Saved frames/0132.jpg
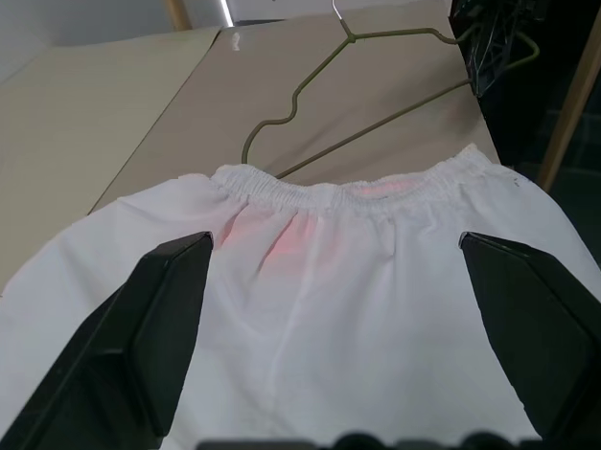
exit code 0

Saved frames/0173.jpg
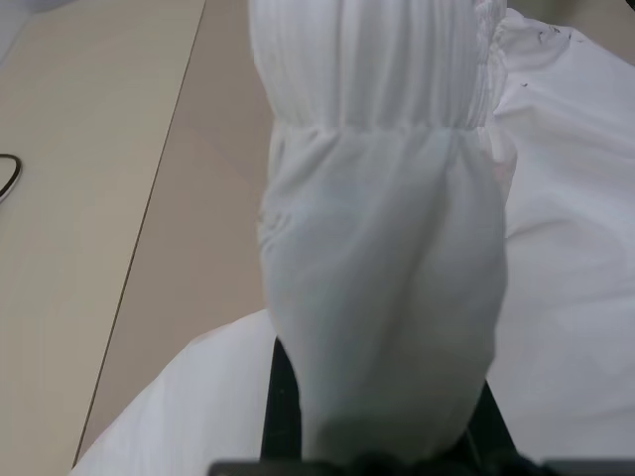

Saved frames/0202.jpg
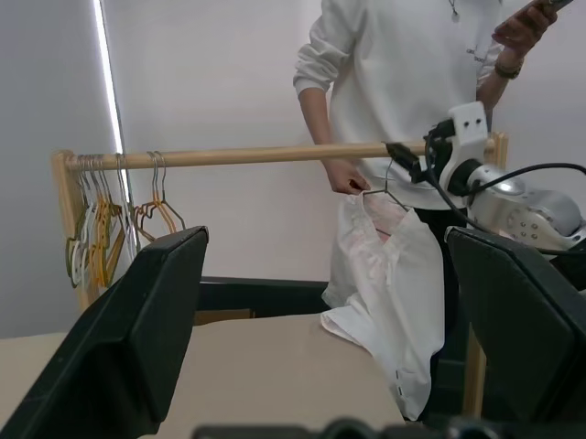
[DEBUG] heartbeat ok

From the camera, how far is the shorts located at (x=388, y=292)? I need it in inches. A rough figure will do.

24

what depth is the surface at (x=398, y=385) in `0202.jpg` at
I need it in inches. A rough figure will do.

22

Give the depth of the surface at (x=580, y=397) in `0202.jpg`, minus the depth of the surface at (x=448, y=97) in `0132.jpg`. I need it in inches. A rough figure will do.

-14

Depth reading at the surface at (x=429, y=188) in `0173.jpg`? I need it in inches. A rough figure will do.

3

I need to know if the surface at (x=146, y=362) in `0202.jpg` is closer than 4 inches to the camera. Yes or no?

yes

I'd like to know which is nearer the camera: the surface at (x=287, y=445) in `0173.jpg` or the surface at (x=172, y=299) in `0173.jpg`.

surface at (x=287, y=445) in `0173.jpg`

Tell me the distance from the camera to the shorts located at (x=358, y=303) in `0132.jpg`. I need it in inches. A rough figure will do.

9

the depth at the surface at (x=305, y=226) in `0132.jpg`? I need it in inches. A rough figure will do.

11

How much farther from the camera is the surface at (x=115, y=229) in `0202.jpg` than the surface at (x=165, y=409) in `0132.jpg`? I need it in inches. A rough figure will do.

22

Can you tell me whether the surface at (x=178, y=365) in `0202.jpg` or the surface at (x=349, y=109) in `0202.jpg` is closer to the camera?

surface at (x=178, y=365) in `0202.jpg`

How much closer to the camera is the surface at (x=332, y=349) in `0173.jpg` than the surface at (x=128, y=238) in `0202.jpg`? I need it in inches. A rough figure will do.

21

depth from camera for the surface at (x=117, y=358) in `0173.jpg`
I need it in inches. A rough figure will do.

10

